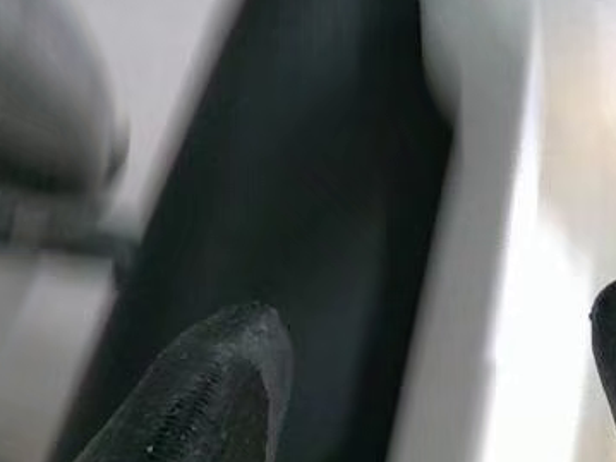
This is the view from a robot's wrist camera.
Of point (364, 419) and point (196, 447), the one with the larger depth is point (364, 419).
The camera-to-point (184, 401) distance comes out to 74mm.
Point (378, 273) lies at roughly 213mm from the camera.
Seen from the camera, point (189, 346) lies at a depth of 84mm.
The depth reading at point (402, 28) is 243mm.
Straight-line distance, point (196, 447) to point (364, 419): 132mm.
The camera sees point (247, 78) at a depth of 228mm.
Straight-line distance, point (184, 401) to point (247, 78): 168mm.
